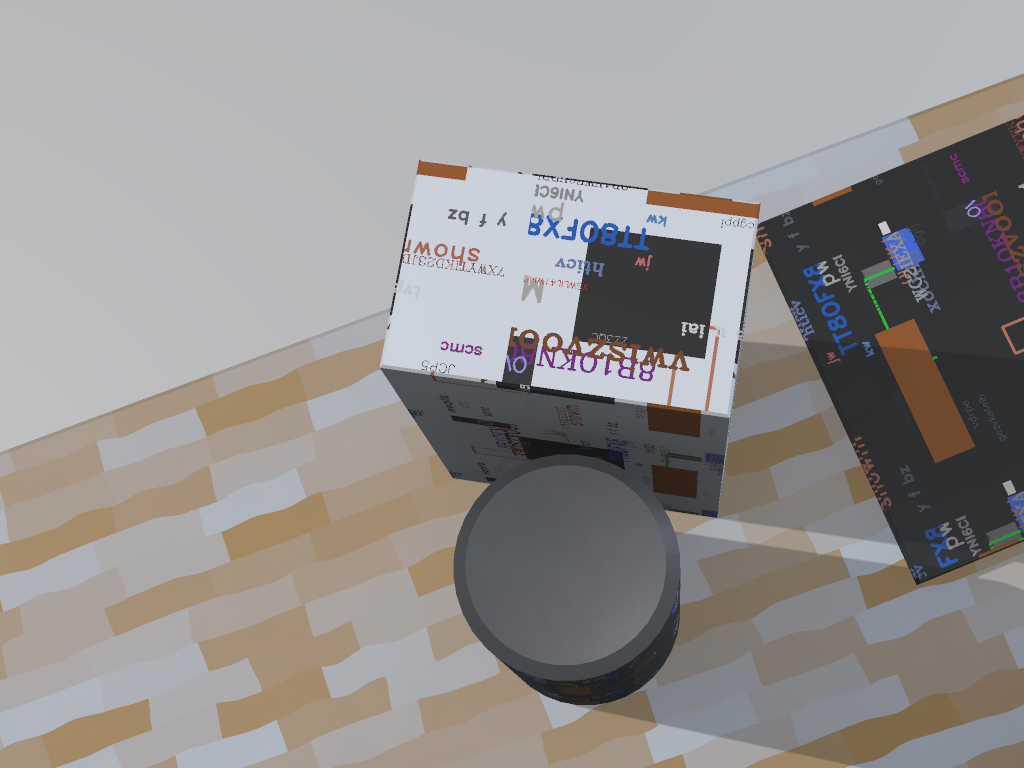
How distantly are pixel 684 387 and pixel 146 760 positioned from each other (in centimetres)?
26.9

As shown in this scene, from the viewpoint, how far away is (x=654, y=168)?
1.334m

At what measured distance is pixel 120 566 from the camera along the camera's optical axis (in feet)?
2.139

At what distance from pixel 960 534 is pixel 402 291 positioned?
0.236 m

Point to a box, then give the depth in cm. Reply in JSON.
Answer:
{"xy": [572, 325], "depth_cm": 48.6}

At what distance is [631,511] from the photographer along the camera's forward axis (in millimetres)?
517

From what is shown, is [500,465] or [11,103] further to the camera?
[11,103]

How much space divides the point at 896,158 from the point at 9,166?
899 millimetres

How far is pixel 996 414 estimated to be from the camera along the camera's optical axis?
0.626 metres

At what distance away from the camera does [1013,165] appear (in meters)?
0.647

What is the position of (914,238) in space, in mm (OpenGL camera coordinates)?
(145, 52, -644)

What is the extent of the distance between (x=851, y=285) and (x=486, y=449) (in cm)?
15.4

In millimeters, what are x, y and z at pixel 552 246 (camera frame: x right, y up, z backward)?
(11, 38, -492)

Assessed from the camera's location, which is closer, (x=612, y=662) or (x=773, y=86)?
(x=612, y=662)

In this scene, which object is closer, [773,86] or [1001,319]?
[1001,319]

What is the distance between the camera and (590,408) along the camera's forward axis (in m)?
0.495

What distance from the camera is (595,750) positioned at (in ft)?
2.038

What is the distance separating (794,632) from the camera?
0.625m
